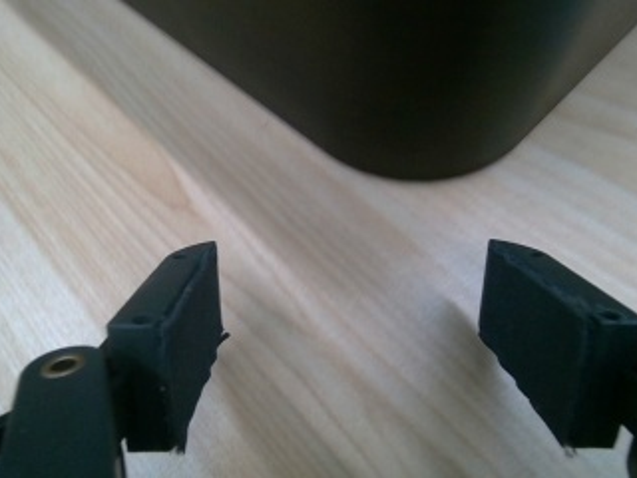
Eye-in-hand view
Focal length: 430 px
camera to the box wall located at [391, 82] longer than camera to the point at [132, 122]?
no
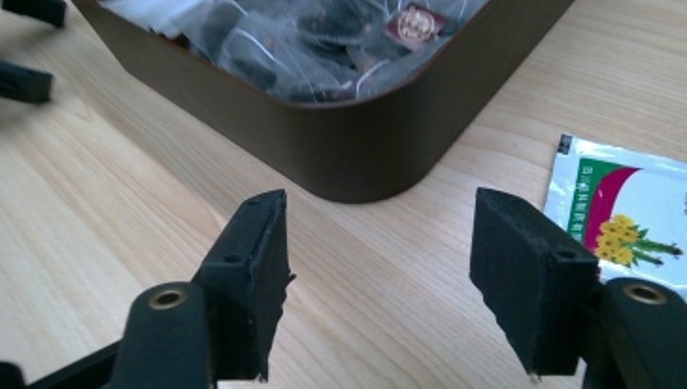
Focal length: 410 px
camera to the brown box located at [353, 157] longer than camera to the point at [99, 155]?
no
